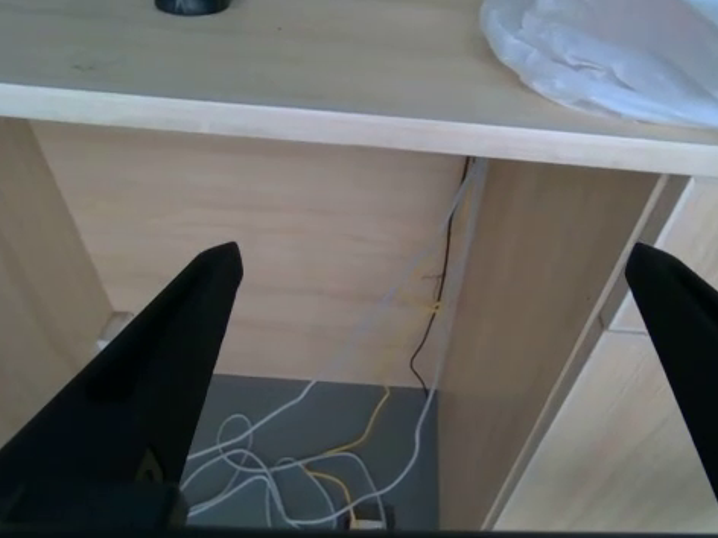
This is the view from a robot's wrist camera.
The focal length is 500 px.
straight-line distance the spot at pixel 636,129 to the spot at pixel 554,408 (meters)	0.278
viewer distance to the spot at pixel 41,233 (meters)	0.893
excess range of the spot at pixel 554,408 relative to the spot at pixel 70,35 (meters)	0.116
